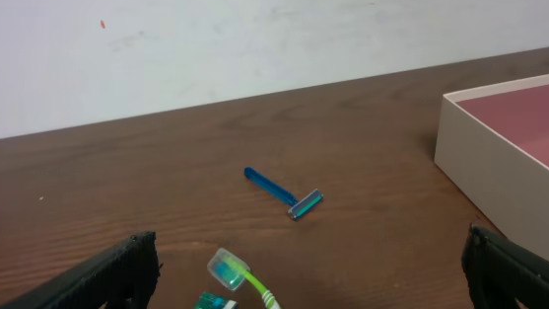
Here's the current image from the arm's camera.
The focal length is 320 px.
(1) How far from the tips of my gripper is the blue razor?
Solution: 24.4cm
